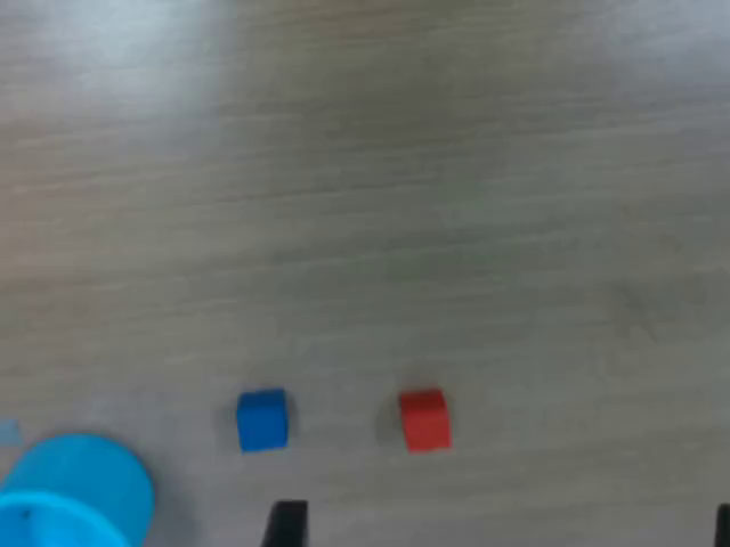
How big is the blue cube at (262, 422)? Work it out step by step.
Real size ≈ 3.3 cm
Edges: (260, 391), (265, 449)
Size in the image = sqrt((265 - 260)^2 + (449 - 391)^2) = 58 px
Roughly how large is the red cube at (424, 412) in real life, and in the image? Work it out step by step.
Real size ≈ 3.4 cm
Edges: (422, 391), (429, 450)
Size in the image = sqrt((429 - 422)^2 + (450 - 391)^2) = 59 px
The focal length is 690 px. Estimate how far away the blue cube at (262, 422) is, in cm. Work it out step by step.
Distance = focal length * real size / size in the image = 690 * 3.3 / 58 = 39.3 cm
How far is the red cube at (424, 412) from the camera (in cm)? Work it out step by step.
Distance = focal length * real size / size in the image = 690 * 3.4 / 59 = 39.8 cm
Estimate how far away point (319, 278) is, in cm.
39.5
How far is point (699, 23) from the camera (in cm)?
37.0
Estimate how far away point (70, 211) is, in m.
0.375
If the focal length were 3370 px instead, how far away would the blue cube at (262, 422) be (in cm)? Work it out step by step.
Distance = focal length * real size / size in the image = 3370 * 3.3 / 58 = 191.7 cm
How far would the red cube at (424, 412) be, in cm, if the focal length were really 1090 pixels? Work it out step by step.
Distance = focal length * real size / size in the image = 1090 * 3.4 / 59 = 62.8 cm
